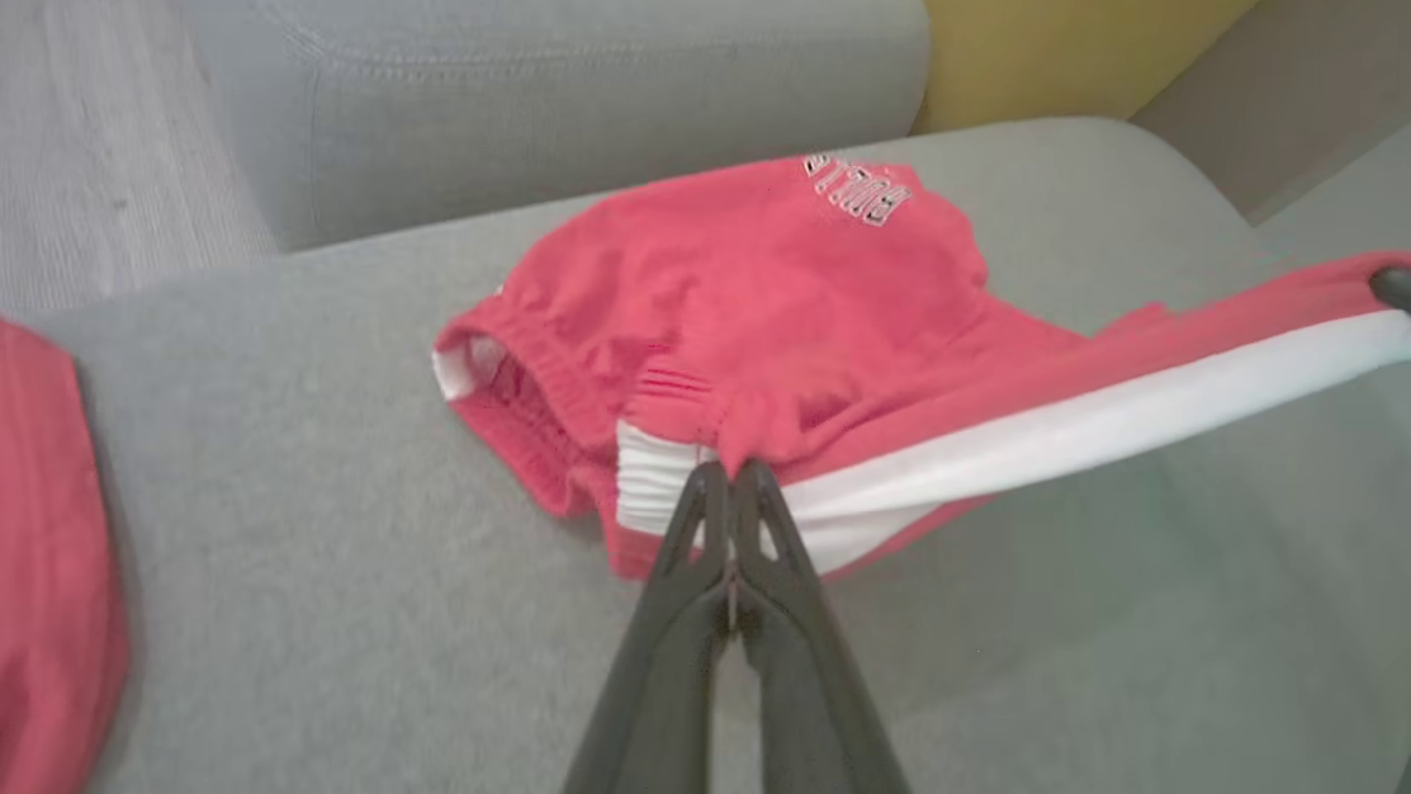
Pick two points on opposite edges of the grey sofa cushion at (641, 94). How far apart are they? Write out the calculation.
Real size ≈ 56.6 cm
Edges: (221, 94), (921, 94)
Apparent size = 921 - 221 = 700 px
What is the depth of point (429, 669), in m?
0.192
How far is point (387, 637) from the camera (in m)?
0.193
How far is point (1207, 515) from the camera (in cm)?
33.4
